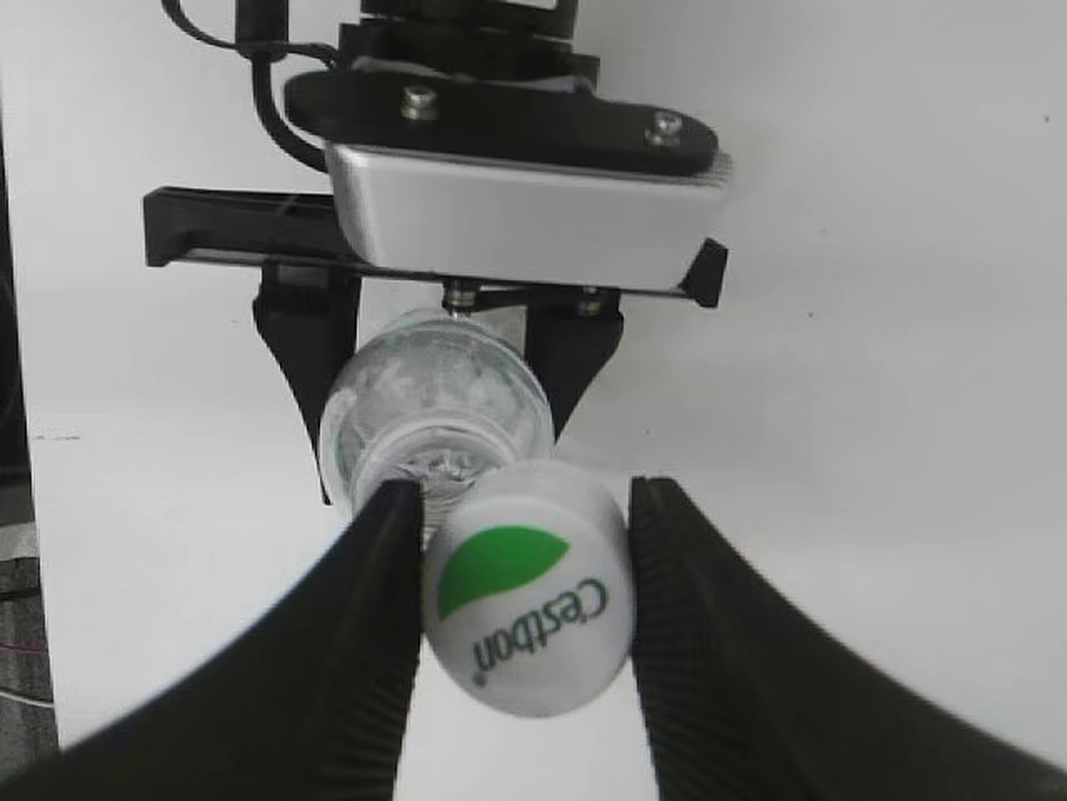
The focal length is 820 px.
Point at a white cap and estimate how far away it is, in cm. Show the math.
Pixel: (527, 583)
Opposite edges: (529, 463), (529, 716)
Span in the image = 716 - 463 = 253 px
True span: about 3.5 cm
Depth = focal length * true span / span in the image = 820 * 3.5 / 253 = 11.3 cm
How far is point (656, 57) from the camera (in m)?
0.308
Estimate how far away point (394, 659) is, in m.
0.095
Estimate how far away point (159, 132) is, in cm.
30.4
